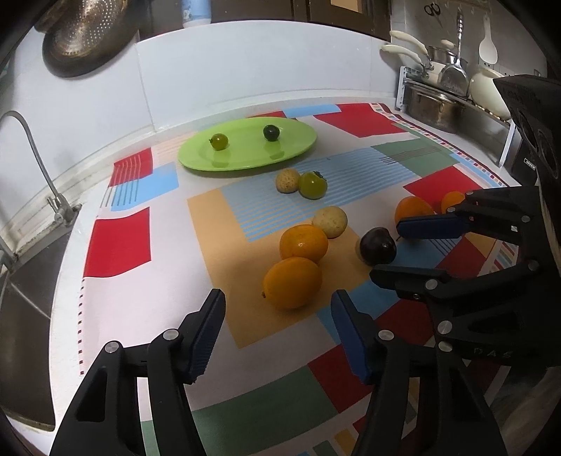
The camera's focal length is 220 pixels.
Estimate depth: pixel <325, 132>. In cm, please. Number only. 36
please estimate depth for pixel <355, 122>
In cm, please. Number only. 40
Pixel <364, 128> or pixel <250, 289>, which one's closer? pixel <250, 289>
Determine whether pixel <202, 184> is located at a distance greater than 40 cm from the camera. No
